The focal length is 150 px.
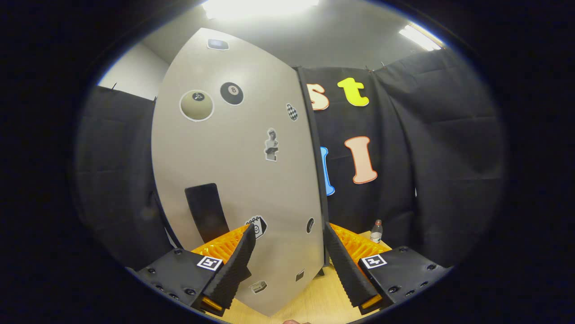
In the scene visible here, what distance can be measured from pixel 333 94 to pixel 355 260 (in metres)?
0.992

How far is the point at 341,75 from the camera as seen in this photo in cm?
81.8

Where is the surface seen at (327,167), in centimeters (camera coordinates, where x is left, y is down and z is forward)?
(-20.3, -0.5, 80.4)

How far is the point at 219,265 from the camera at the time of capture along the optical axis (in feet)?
0.207

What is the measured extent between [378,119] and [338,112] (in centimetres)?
28.6

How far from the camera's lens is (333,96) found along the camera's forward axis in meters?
0.815

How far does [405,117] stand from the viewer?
70.3 cm

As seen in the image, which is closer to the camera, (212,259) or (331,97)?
(212,259)

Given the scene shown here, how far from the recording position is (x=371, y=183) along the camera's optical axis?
78.6cm

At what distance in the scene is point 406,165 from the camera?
28.91 inches

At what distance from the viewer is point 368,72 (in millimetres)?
807

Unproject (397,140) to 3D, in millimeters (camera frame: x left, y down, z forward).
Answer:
(-688, -204, 751)

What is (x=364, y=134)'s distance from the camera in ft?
2.615

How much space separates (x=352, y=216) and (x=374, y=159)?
0.413 metres

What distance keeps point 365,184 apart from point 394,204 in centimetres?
27.1

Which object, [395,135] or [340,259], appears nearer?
[340,259]

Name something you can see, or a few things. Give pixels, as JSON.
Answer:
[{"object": "flat pale-grey shoe cabinet door", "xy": [233, 180]}, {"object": "small clear plastic bottle", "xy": [376, 231]}, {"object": "round cream ball sticker", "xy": [196, 105]}, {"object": "black eight-ball sticker", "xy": [232, 93]}]

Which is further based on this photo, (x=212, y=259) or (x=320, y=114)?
(x=320, y=114)
